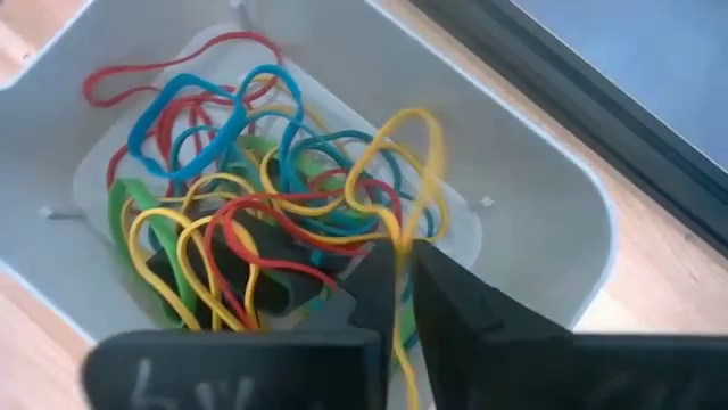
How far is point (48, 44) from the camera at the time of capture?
133 millimetres

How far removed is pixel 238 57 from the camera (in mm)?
182

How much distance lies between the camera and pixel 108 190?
175 millimetres

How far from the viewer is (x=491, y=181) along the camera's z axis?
5.72 inches

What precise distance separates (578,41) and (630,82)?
33 mm

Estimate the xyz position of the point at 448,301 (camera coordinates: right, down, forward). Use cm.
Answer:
(1.7, 1.9, 7.3)

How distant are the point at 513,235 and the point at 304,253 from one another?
0.08 m

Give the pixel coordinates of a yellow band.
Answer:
(399, 246)

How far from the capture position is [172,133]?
178mm

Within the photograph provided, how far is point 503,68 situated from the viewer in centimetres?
18.3

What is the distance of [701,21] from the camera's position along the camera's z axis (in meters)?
0.19

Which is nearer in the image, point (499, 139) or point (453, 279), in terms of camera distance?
point (453, 279)

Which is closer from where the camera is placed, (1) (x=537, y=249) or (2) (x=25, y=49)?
(1) (x=537, y=249)

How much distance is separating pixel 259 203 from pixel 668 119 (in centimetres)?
19.9

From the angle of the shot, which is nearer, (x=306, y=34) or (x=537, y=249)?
(x=537, y=249)

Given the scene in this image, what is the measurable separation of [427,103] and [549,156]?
4.6 cm

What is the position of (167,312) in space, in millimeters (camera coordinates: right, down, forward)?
(-78, 44, 147)

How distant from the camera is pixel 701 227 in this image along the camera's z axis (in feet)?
0.58
